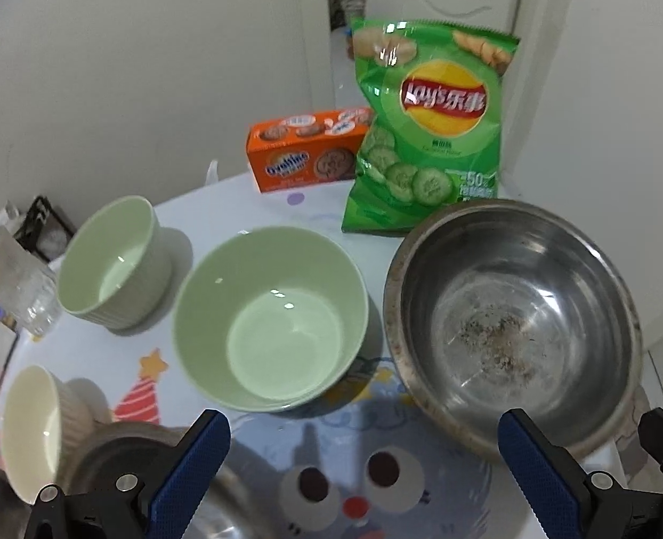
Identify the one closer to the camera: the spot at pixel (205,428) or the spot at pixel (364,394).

The spot at pixel (205,428)

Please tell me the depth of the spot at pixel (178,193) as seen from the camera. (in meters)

Roughly 0.95 metres

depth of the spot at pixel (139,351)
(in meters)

Roughly 0.23 metres

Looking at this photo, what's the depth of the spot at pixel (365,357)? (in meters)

Roughly 0.21 metres

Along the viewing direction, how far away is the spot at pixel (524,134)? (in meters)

Roughly 0.98 metres

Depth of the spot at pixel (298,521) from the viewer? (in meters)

Roughly 0.15 metres

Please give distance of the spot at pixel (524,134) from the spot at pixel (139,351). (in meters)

Roughly 1.26 metres

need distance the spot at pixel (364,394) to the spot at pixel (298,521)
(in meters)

Roughly 0.09 metres

